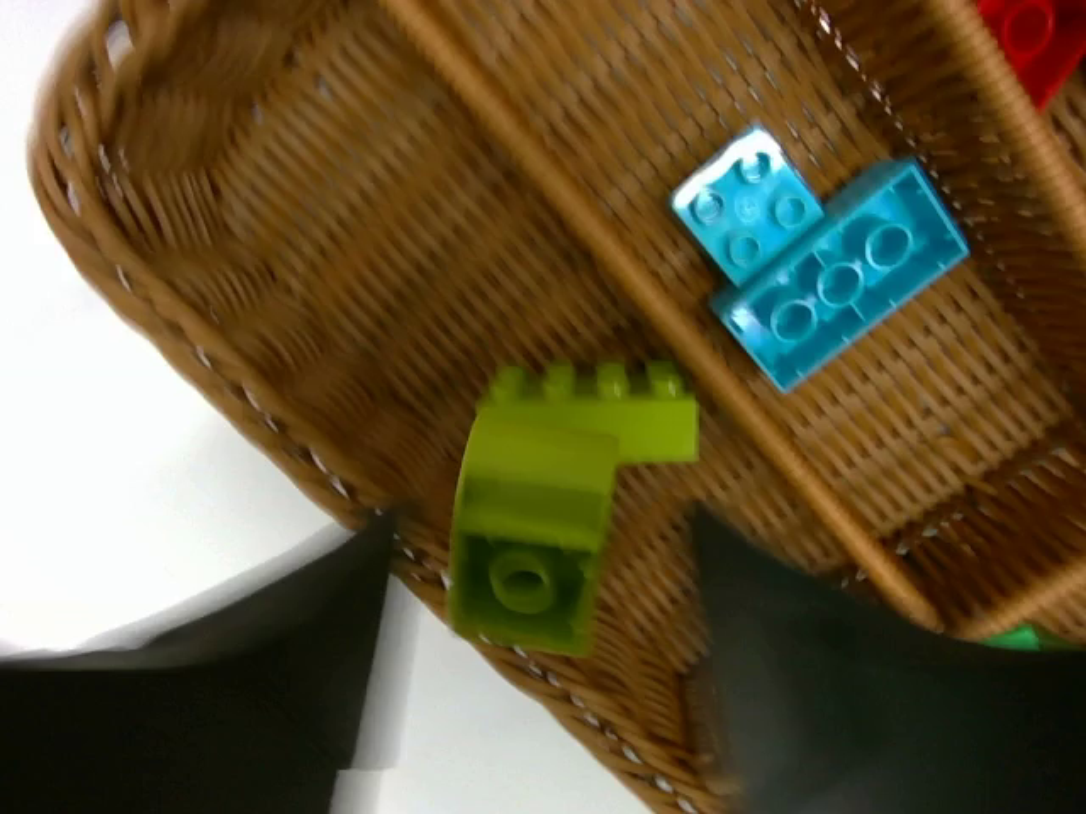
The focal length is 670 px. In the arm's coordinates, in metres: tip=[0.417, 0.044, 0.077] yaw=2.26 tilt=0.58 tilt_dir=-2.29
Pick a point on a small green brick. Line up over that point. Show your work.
Small green brick: at (647, 407)
Spot straight below the gripper: (542, 512)
Error right in the image: about 0.025 m
Error up in the image: about 0.011 m
Image right, in the arm's axes = (cos(yaw), sin(yaw)) = (cos(2.26), sin(2.26)) = (-0.636, 0.772)
Image up, in the arm's axes = (-sin(yaw), cos(yaw)) = (-0.772, -0.636)
Move = error right * image right + error up * image up = 0.025 * (-0.636, 0.772) + 0.011 * (-0.772, -0.636) = (-0.024, 0.012) m
New position = tip + move = (0.417, 0.044) + (-0.024, 0.012) = (0.393, 0.056) m
Distance to move = sqrt((-0.024)^2 + 0.012^2) = 0.027 m
Lined up already (within 0.02 m)? 0.027 >= 0.02, so no
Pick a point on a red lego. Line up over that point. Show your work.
Red lego: at (1039, 33)
Spot straight below the gripper: (542, 512)
Error right in the image: about 0.120 m
Error up in the image: about 0.107 m
Image right, in the arm's axes = (cos(yaw), sin(yaw)) = (cos(2.26), sin(2.26)) = (-0.636, 0.772)
Image up, in the arm's axes = (-sin(yaw), cos(yaw)) = (-0.772, -0.636)
Move = error right * image right + error up * image up = 0.120 * (-0.636, 0.772) + 0.107 * (-0.772, -0.636) = (-0.159, 0.025) m
New position = tip + move = (0.417, 0.044) + (-0.159, 0.025) = (0.258, 0.069) m
Distance to move = sqrt((-0.159)^2 + 0.025^2) = 0.161 m
Lined up already (within 0.02 m)? 0.161 >= 0.02, so no
